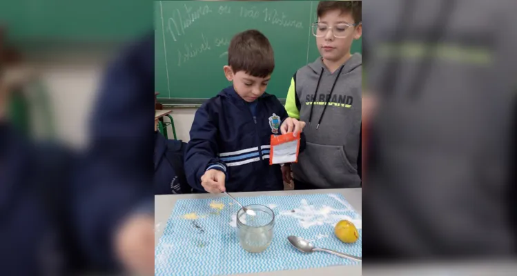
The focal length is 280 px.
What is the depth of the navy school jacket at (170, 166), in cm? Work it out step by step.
Edges: (158, 130), (160, 194)
Physical size ≈ 27.1 cm
Size in pixels = √((160 - 158)² + (194 - 130)²) = 64 px
Distance = focal length × physical size / size in pixels = 280 × 27.1 / 64 = 118.6 cm
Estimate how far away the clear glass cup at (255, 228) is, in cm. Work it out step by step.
Edges: (255, 204), (255, 253)
Physical size ≈ 11.5 cm
Size in pixels = 253 - 204 = 49 px
Distance = focal length × physical size / size in pixels = 280 × 11.5 / 49 = 65.7 cm
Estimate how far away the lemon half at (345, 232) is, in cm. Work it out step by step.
Edges: (334, 231), (358, 231)
Physical size ≈ 6.0 cm
Size in pixels = 358 - 334 = 24 px
Distance = focal length × physical size / size in pixels = 280 × 6.0 / 24 = 70.0 cm
